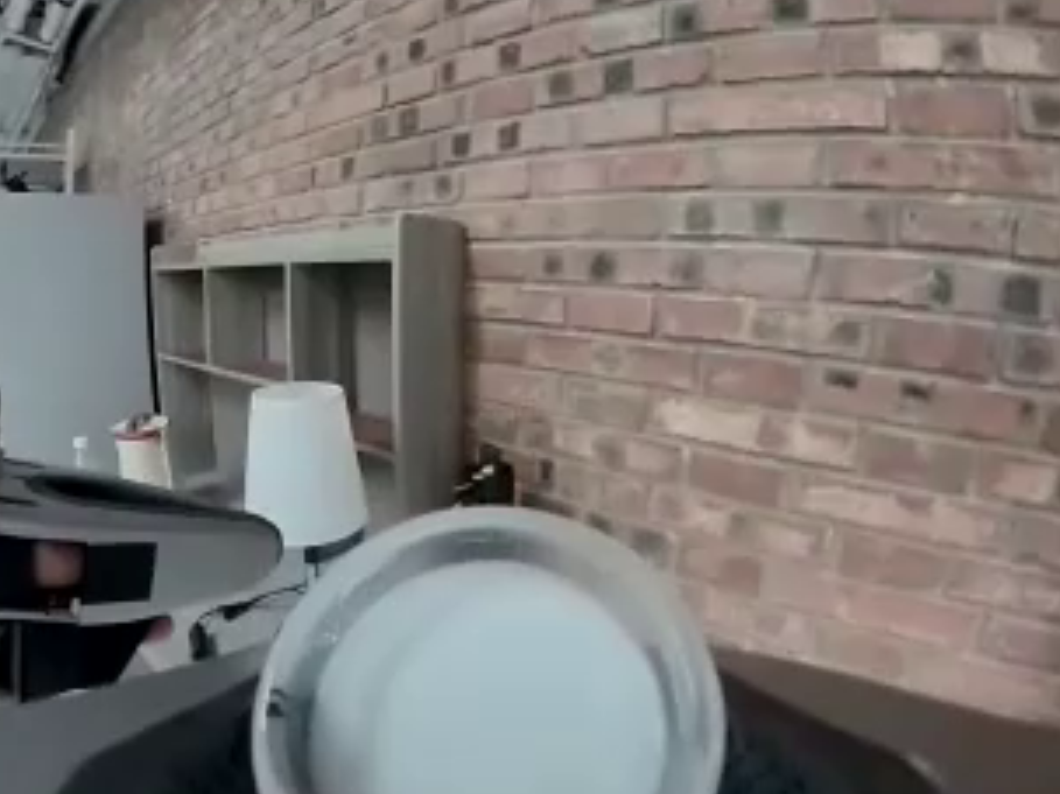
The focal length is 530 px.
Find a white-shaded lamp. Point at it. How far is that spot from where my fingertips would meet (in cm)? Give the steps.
Where the fingertips would meet: pixel (461, 639), depth ~ 10.7 cm
White-shaded lamp: pixel (306, 480), depth ~ 58.7 cm
Ahead = object depth - fingertip depth = 58.7 - 10.7 = 48.0 cm
Right of the fingertips ~ -21.1 cm
Down from the fingertips ~ 5.2 cm
Distance = sqrt(ahead**2 + right**2 + down**2) = sqrt(48.0**2 + (-21.1)**2 + 5.2**2) = 52.7 cm
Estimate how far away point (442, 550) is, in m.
0.084
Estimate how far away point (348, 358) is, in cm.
92.0
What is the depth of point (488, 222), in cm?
72.9
